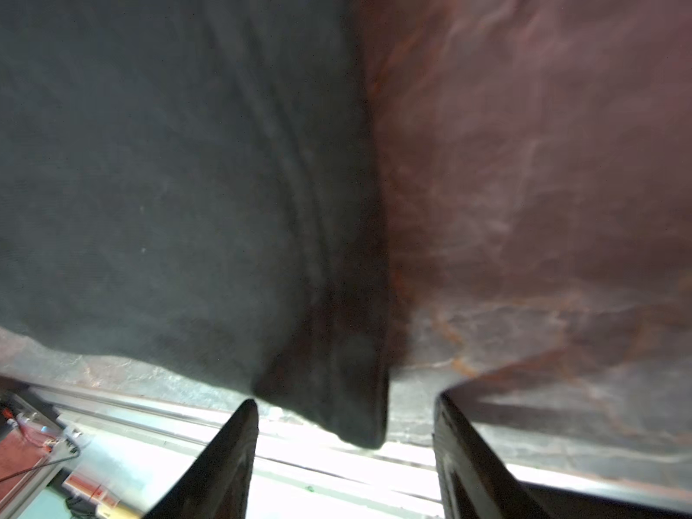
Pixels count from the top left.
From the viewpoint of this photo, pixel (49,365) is 8 inches away.
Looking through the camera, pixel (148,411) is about 8 inches away.
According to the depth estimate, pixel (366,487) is 6 inches from the camera.
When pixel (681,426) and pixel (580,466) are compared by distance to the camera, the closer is pixel (681,426).
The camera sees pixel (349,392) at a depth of 4 inches.
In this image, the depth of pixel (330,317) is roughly 3 inches.
